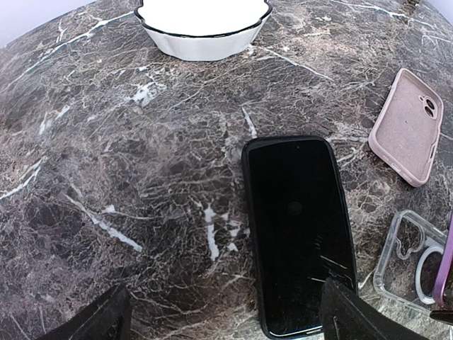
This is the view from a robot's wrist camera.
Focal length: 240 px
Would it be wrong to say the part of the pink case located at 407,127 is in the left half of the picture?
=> yes
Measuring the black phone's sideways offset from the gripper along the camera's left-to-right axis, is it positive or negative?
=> positive
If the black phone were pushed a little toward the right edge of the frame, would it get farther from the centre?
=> yes
